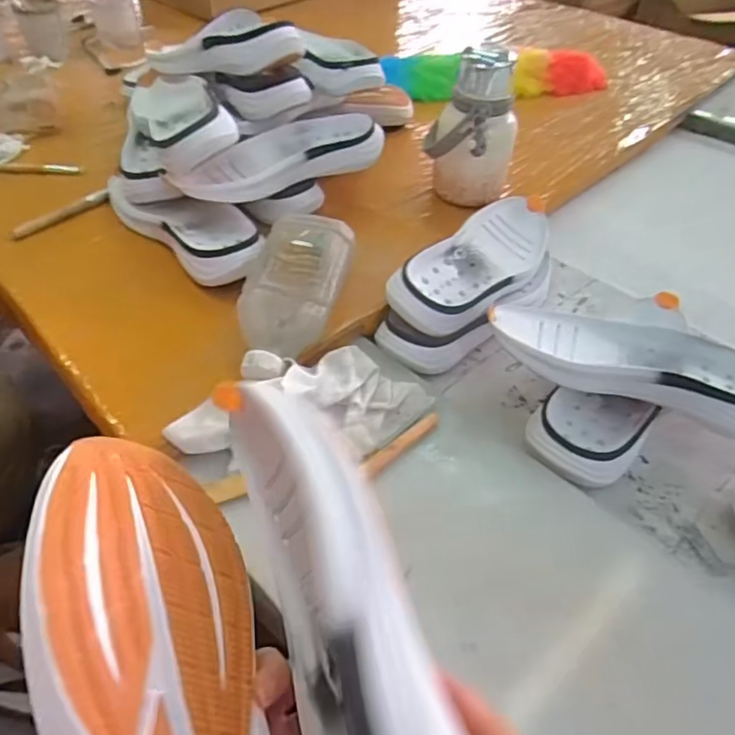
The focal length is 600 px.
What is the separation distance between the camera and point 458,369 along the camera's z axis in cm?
64.0

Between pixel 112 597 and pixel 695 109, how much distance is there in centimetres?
112.4

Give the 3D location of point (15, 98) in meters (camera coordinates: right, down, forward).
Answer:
(-0.518, -0.396, 0.879)

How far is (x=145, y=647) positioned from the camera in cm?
25.8

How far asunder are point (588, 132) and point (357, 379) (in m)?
0.62

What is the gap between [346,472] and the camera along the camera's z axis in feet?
0.95

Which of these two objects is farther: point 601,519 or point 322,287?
point 322,287

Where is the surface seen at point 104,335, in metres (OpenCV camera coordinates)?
(-0.275, -0.033, 0.625)

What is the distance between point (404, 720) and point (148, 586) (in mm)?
127

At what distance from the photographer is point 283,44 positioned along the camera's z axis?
72.7 centimetres

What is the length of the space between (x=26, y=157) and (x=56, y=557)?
798 millimetres

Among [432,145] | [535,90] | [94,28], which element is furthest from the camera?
[94,28]

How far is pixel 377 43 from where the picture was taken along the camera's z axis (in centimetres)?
157.5

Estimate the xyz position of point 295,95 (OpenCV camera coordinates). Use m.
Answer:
(-0.091, -0.340, 0.748)

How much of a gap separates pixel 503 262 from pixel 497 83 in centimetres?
21.6

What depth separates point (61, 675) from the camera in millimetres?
231

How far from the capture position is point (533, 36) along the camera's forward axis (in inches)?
47.69

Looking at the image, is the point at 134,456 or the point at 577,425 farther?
the point at 577,425

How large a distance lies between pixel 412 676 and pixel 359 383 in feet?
1.14

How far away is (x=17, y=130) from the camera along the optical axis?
34.90 inches

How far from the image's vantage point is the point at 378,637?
256 mm

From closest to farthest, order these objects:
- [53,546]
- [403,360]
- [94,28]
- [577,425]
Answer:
[53,546]
[577,425]
[403,360]
[94,28]

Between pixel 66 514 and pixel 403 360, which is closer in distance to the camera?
pixel 66 514
